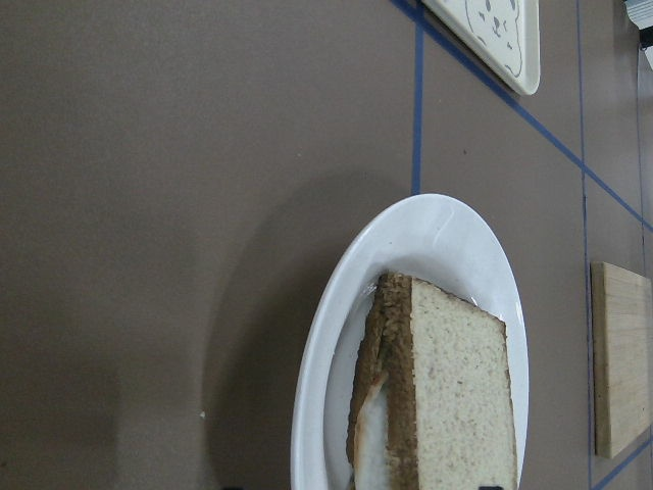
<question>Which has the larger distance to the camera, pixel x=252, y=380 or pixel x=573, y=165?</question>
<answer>Pixel x=573, y=165.</answer>
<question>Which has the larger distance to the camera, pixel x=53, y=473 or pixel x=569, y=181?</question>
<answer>Pixel x=569, y=181.</answer>
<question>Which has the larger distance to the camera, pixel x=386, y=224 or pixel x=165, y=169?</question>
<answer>Pixel x=386, y=224.</answer>
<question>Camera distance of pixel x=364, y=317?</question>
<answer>0.24 m.</answer>
